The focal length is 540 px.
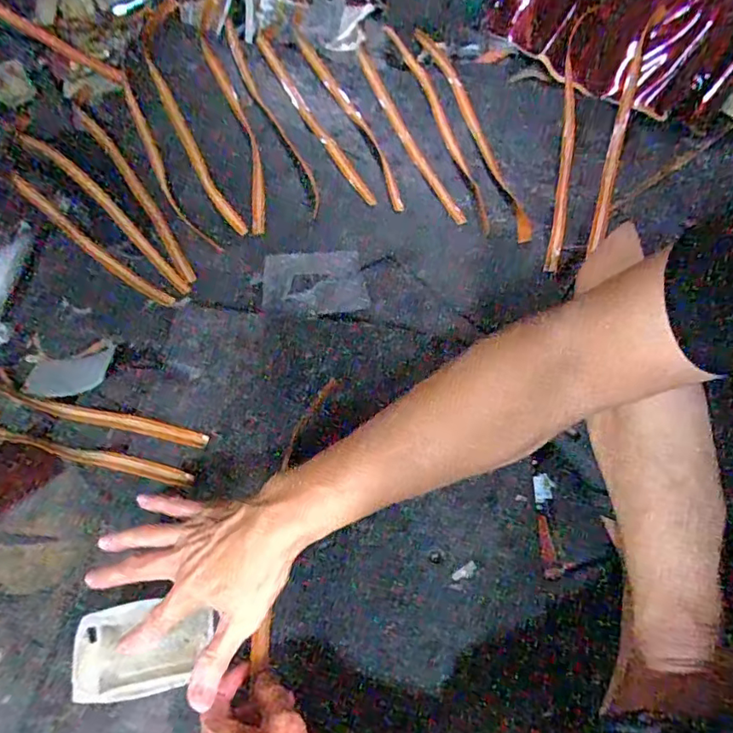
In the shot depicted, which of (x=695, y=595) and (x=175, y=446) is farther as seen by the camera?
(x=175, y=446)

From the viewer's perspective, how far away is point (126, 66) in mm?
890

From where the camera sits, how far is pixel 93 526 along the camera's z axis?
20.67 inches

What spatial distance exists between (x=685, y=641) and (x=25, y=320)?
2.510ft

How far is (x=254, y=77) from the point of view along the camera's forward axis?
2.807 feet

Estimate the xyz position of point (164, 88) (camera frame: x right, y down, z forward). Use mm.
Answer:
(-324, -448, 866)

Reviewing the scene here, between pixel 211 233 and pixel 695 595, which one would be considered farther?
pixel 211 233

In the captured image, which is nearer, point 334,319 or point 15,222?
point 334,319

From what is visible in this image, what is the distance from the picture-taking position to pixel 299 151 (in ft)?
2.635

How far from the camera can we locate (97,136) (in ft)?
2.652

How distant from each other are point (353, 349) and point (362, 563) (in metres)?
0.233

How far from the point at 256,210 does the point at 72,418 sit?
35.7 cm

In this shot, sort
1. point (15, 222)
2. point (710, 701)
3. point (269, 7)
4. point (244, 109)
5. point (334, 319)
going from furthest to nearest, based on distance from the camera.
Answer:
point (269, 7) > point (244, 109) > point (15, 222) > point (334, 319) > point (710, 701)

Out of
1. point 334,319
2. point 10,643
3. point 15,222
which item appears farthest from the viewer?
point 15,222

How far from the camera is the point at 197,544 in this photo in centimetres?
40.7

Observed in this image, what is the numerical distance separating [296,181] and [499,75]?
36.5 centimetres

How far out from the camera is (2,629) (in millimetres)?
493

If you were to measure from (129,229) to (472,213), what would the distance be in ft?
1.537

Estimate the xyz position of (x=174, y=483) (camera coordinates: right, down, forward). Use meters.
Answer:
(-0.191, 0.117, 0.535)

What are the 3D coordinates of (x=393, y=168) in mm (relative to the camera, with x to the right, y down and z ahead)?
(39, -285, 774)

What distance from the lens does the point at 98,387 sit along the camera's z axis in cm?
62.9

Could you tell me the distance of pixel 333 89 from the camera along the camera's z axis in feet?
2.787

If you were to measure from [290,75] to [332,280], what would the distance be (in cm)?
41.9
